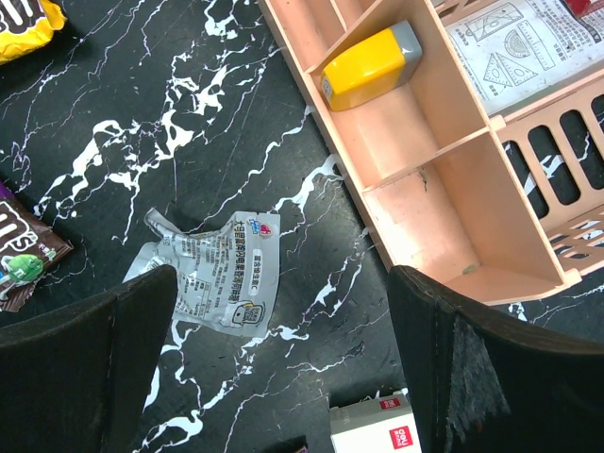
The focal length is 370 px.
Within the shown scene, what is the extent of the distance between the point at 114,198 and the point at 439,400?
0.828 feet

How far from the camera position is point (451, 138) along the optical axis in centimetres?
21.3

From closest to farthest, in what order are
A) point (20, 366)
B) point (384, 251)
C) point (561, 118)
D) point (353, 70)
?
1. point (20, 366)
2. point (353, 70)
3. point (384, 251)
4. point (561, 118)

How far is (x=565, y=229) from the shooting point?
23.8cm

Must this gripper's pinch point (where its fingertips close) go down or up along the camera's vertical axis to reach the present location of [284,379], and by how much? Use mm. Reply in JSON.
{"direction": "down", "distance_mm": 91}

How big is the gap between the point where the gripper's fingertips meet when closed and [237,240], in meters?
0.098

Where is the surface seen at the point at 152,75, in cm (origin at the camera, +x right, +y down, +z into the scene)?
(-10.9, -11.2, 26.7)

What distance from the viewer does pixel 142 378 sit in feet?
0.377

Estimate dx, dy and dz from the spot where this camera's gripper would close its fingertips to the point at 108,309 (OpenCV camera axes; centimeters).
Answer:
(-4.2, 0.3, -5.5)

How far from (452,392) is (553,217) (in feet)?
0.706

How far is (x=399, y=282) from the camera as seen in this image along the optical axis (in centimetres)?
13.7

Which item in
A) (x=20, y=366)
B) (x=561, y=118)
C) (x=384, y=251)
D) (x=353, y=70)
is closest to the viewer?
(x=20, y=366)

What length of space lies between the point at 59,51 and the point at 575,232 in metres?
0.372

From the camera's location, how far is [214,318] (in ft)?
0.802

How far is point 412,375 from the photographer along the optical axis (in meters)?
0.121

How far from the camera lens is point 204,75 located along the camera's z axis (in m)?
0.266

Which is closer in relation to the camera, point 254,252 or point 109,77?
point 254,252

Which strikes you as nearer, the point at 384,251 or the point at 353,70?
the point at 353,70

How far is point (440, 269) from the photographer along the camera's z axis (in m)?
0.258

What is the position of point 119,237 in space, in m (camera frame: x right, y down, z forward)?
(-0.134, 0.005, 0.269)

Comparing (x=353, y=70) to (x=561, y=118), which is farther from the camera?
(x=561, y=118)

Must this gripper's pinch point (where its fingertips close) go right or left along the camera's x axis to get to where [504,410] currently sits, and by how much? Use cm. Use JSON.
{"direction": "right", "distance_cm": 4.6}

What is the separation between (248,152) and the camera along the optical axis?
0.265 metres

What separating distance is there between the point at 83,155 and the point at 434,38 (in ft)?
0.805

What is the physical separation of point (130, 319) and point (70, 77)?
24.5 centimetres

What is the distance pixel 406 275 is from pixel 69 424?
104mm

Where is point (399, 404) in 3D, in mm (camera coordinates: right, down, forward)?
(63, 114, 241)
